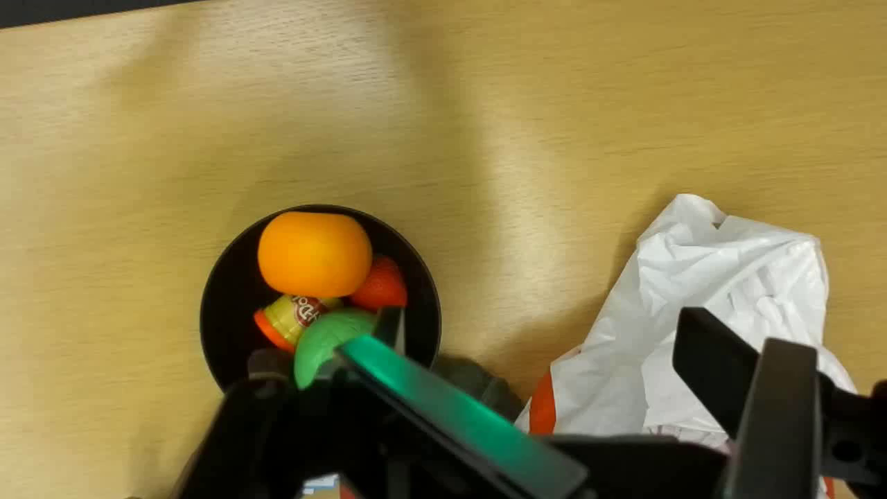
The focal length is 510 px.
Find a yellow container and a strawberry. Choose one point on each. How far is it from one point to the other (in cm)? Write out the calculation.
Yellow container: at (294, 314), depth ≈ 38.3 cm
Strawberry: at (381, 284), depth ≈ 39.1 cm
Offset across the image ≈ 6.9 cm
Depth offset = 39.1 − 38.3 = 0.8 cm
Total distance = √(offset across the image² + depth offset²) = √(6.9² + 0.8²) = 6.9 cm
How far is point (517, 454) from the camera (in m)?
0.079
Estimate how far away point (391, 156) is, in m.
0.420
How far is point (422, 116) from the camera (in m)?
0.418
